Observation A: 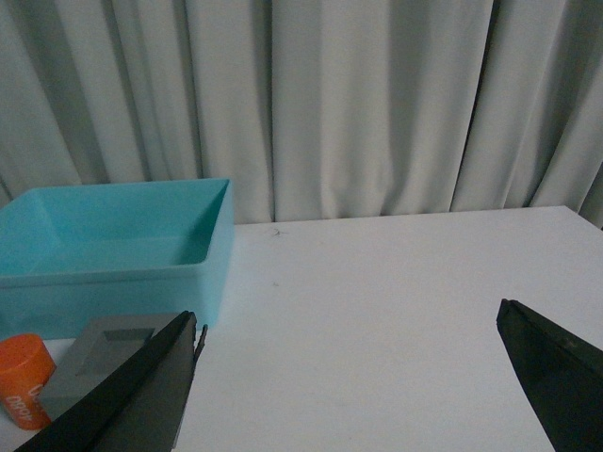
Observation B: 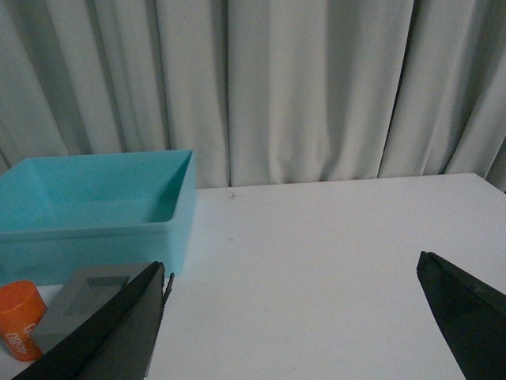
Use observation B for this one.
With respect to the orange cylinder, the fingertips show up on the right side of the frame.
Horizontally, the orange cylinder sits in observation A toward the left.
